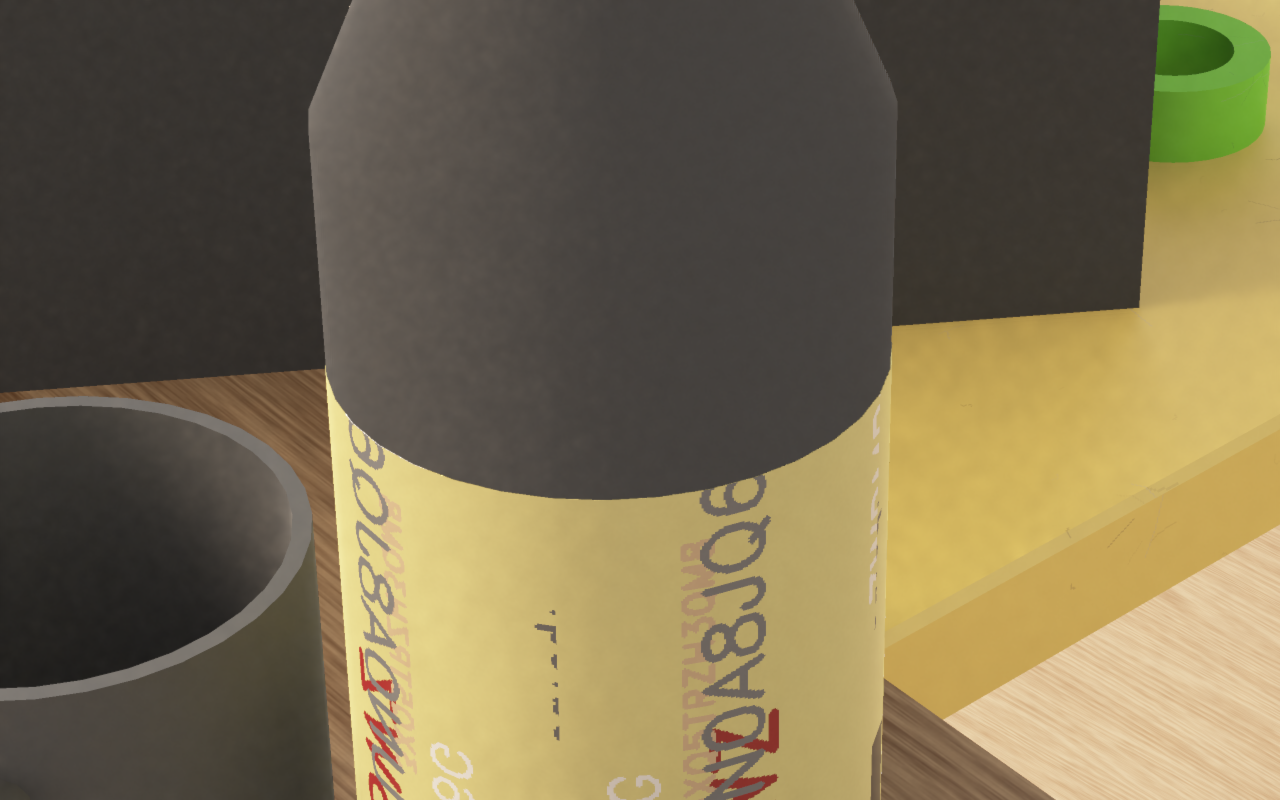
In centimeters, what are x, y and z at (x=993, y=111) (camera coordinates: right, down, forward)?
(7.6, -6.2, 73.9)

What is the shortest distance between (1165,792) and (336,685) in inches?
42.51

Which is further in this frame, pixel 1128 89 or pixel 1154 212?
pixel 1154 212

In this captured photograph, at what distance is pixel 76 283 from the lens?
2.406 ft

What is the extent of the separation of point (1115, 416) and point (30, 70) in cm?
23.9

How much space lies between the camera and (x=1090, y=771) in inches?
66.51

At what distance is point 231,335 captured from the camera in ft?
2.442

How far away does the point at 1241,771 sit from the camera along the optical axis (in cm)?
168.7

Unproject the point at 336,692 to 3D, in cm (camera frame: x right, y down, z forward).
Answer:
(-5.7, 5.5, 64.8)

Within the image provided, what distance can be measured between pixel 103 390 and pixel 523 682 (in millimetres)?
320

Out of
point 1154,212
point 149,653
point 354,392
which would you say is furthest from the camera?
point 1154,212

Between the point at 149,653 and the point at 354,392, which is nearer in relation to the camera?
the point at 354,392

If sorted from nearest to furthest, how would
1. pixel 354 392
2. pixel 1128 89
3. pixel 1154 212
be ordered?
pixel 354 392
pixel 1128 89
pixel 1154 212

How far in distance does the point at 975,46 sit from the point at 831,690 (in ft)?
0.974

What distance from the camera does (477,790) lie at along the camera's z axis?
45.7 cm

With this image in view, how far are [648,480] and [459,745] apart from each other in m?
0.052

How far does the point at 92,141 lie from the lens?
717mm

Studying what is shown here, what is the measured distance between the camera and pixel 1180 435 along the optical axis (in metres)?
0.723

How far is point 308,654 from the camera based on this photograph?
51.8cm

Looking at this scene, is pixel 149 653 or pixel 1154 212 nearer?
pixel 149 653

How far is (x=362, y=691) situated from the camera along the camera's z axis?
47.1 centimetres

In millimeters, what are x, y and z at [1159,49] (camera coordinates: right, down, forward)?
(130, -88, 859)

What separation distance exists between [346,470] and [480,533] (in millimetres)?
27
